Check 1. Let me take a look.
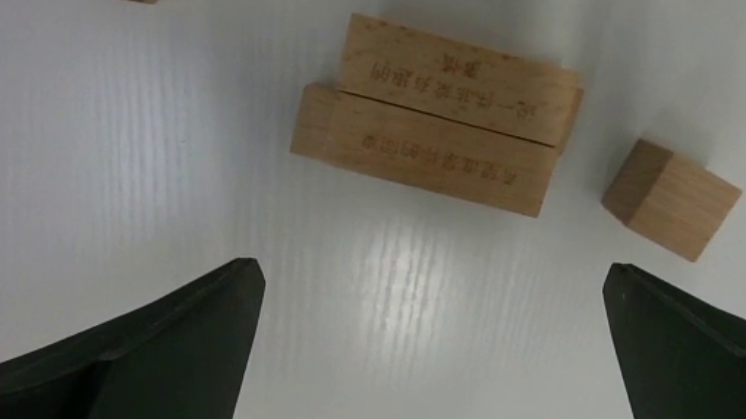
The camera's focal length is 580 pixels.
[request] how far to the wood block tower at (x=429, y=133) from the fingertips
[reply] 0.057 metres.
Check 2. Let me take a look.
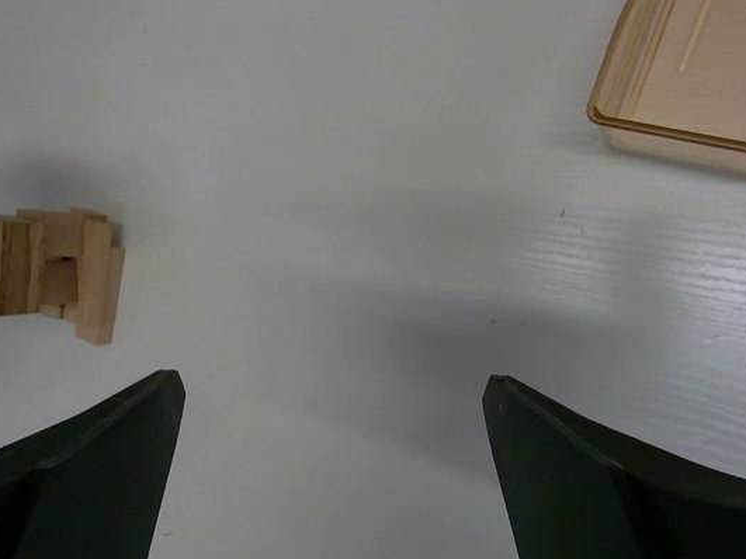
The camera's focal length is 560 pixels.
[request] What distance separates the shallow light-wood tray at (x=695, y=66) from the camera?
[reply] 0.238 metres.
